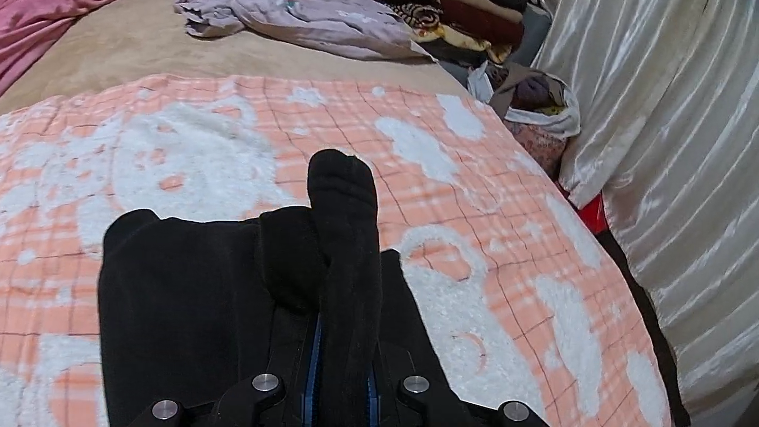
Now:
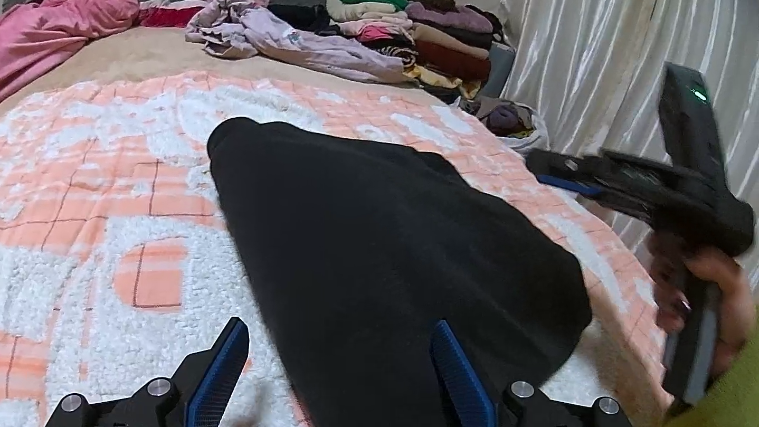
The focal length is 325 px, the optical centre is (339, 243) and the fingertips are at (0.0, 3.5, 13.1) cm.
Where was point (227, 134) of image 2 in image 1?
[117, 239]
